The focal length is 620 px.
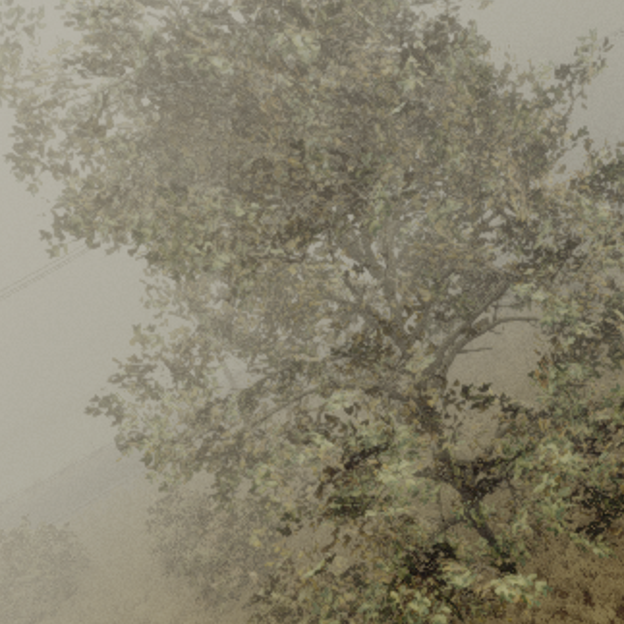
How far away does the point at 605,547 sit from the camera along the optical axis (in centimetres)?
1074

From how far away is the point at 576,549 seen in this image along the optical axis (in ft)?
42.9

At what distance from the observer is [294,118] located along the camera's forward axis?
359 inches

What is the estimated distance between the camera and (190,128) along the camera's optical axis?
9.67m

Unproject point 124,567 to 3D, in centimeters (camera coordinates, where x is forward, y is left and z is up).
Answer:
(2352, 670, -931)

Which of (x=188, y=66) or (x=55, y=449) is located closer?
(x=188, y=66)

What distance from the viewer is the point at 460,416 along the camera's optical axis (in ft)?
72.7

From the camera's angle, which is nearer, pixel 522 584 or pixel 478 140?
pixel 522 584

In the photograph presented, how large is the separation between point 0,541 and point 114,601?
5.19 metres

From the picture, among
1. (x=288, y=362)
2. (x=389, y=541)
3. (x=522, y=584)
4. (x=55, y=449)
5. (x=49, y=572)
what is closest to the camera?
(x=522, y=584)

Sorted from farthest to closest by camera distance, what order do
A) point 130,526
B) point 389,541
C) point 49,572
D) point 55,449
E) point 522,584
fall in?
point 55,449, point 130,526, point 49,572, point 389,541, point 522,584

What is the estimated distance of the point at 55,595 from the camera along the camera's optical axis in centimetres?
2326

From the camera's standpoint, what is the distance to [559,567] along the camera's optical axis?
1244 cm

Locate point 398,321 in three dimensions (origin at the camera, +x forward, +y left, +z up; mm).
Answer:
(12909, -1892, -187)

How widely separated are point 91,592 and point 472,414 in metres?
14.9

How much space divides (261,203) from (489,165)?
4.77 m

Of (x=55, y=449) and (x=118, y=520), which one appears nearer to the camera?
(x=118, y=520)

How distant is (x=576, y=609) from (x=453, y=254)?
7551mm

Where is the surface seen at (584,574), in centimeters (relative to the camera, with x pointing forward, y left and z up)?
(1277, -588, -561)

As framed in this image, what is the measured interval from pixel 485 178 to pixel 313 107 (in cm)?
348

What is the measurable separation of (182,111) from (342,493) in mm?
6331

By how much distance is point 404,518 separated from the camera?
9011mm
